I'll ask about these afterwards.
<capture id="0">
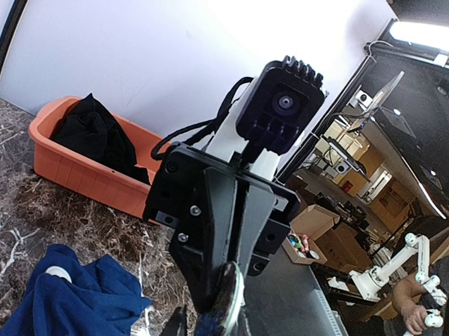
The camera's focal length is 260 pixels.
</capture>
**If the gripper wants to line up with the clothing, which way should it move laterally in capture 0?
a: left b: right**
a

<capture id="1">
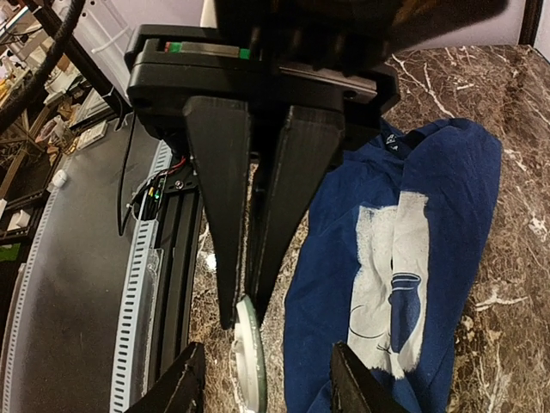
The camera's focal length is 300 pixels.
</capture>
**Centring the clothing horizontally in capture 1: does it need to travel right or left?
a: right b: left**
b

